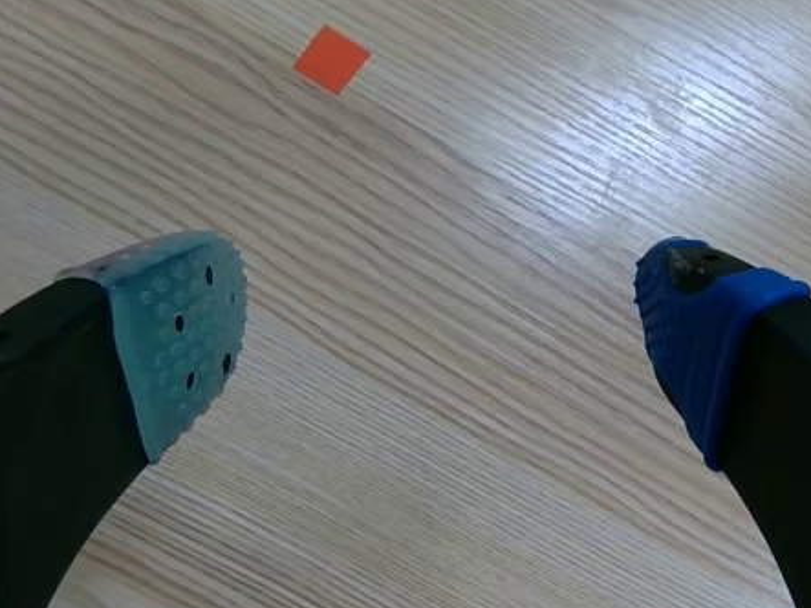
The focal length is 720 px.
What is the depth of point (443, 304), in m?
0.248
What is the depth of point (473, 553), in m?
0.235
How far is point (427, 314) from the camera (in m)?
0.247
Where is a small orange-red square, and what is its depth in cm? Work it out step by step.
Pixel: (332, 59)
Endpoints: (309, 46), (354, 76)
Apparent span = √((354 − 309)² + (76 − 46)²) = 54 px
Real span ≈ 2.0 cm
Distance from the camera = focal length × real span ÷ apparent span = 720 × 2.0 ÷ 54 = 26.7 cm
